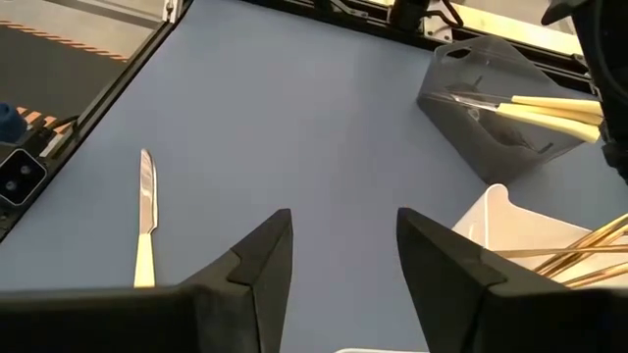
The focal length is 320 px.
fingertip distance (the glossy utensil handle seen at [144, 268]) = 0.25 meters
